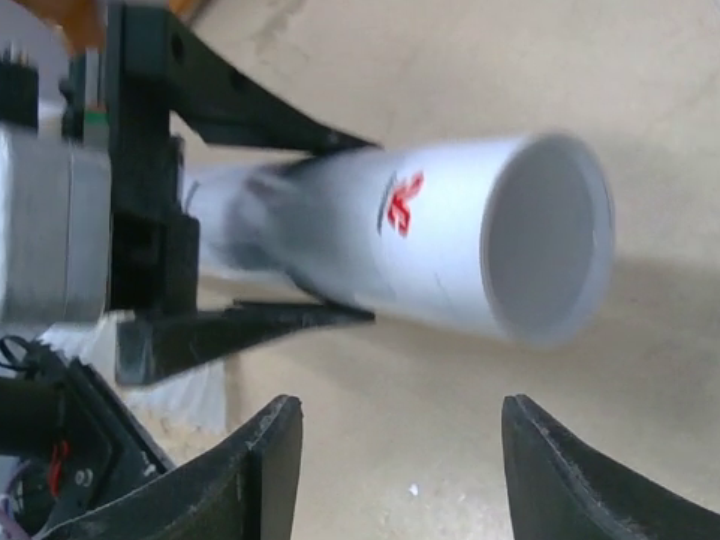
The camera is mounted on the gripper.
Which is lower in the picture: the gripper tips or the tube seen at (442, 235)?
the gripper tips

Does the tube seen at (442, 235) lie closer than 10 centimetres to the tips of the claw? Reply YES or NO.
YES

